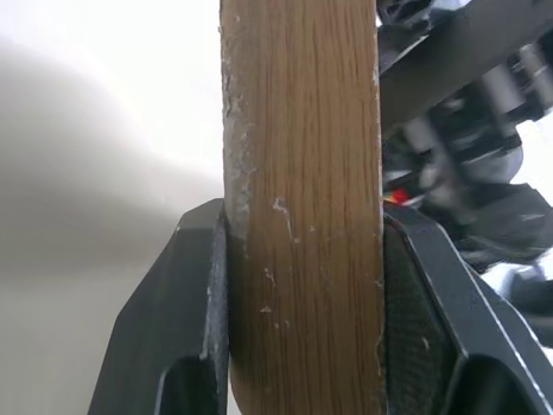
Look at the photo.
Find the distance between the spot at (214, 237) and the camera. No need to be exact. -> 3 inches.
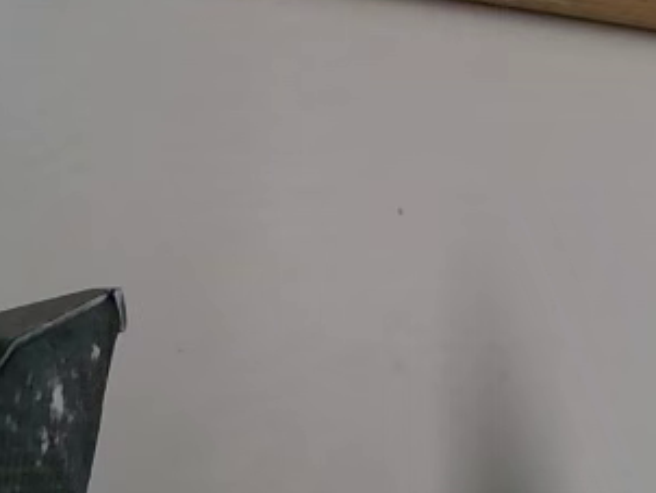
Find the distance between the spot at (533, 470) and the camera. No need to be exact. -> 5 inches.
